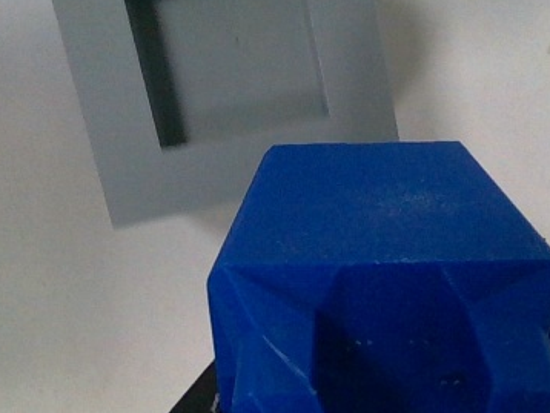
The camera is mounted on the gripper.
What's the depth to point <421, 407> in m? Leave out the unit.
0.071

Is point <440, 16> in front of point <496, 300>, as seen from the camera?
Nope

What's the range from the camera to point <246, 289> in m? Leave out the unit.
0.073

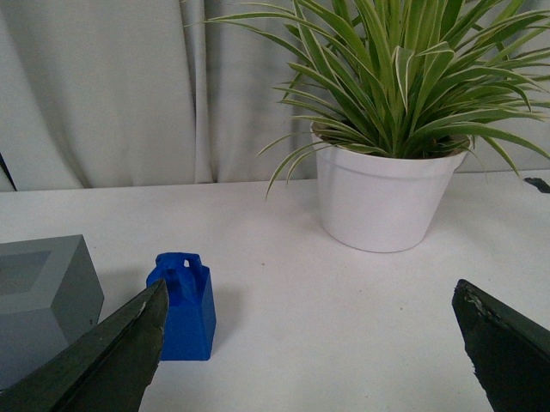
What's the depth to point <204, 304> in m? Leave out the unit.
0.282

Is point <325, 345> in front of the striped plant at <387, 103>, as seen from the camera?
Yep

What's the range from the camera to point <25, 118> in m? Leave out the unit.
0.492

